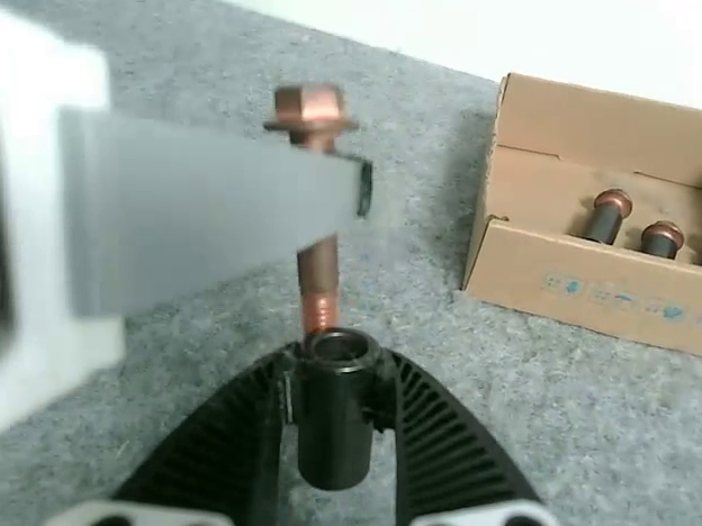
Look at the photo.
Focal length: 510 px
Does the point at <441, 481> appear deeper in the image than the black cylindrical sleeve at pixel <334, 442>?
no
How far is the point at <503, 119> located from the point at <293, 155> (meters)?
0.293 m
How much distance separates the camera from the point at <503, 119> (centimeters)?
It's roughly 34.0 cm from the lens.
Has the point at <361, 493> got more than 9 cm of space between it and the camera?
yes
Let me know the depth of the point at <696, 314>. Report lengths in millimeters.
225 mm, roughly.
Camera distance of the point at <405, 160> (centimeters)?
About 33.2 cm from the camera.
